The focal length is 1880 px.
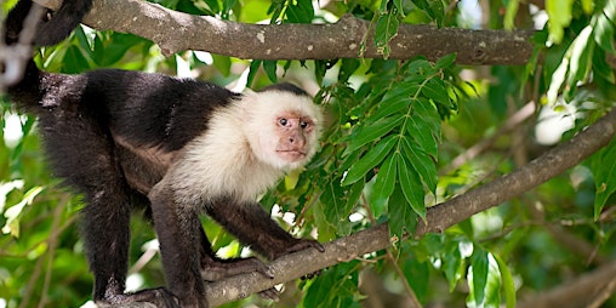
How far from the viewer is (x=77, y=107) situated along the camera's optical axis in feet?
21.3

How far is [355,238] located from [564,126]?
586 cm

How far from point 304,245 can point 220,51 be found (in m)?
1.08

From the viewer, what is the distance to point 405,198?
5.59m

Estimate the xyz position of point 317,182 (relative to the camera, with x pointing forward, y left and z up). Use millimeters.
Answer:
(6614, -32, -100)

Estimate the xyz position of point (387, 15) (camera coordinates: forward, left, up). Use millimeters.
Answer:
(5553, -234, 410)

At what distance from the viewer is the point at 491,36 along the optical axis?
6884mm

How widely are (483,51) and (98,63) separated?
1.68m

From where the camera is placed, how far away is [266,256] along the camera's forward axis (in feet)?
23.1

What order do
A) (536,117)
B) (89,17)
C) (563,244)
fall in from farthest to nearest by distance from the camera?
(563,244), (536,117), (89,17)

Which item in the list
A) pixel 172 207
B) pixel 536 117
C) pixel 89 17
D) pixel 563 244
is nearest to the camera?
pixel 89 17

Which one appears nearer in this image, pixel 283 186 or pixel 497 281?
pixel 497 281

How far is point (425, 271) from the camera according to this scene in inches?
295

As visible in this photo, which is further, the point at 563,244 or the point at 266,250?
the point at 563,244

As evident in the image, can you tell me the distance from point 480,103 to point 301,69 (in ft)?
4.81

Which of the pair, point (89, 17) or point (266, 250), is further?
point (266, 250)

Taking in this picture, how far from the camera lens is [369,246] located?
6.21m

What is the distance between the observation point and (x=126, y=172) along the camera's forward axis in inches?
267

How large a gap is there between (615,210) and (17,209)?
277cm

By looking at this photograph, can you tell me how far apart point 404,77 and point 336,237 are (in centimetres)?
82

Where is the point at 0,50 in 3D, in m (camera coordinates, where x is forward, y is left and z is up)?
(3.70, 0.60, 0.20)

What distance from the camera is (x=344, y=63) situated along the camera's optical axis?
7030mm

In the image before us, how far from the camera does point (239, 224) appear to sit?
23.4 ft
